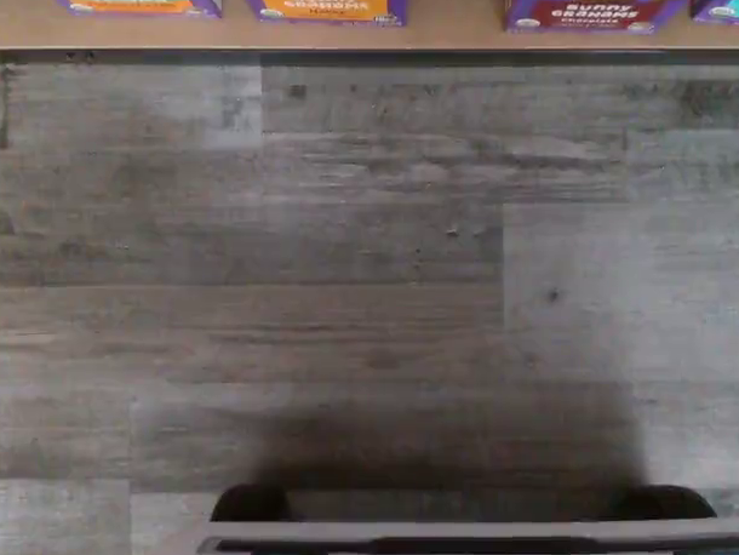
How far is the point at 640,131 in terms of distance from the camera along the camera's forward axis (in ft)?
2.448

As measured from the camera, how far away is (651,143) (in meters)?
0.746

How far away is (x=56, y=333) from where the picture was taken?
0.768 metres

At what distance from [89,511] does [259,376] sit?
0.226 metres

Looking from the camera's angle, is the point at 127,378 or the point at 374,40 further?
the point at 127,378

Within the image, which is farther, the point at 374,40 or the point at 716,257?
the point at 716,257

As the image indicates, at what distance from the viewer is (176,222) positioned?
763 mm

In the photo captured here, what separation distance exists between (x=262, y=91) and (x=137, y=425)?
0.369 m

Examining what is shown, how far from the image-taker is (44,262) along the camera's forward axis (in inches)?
30.27

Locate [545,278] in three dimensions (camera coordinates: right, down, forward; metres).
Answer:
(0.182, 0.001, 0.749)

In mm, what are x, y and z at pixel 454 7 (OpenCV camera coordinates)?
(79, -249, 683)

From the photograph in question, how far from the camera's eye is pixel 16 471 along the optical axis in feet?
2.526

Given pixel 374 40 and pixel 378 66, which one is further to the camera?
pixel 378 66

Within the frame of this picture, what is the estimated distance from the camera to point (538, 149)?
75.0 centimetres

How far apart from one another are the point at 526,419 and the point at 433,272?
0.592 feet

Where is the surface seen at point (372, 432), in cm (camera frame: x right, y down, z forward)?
(0.3, 16.0, 75.5)

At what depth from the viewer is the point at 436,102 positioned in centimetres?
75.4

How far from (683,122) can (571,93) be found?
0.387ft

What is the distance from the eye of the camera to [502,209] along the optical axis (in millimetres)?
751

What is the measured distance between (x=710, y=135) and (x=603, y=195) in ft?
0.404

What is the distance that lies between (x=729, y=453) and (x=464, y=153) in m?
0.410
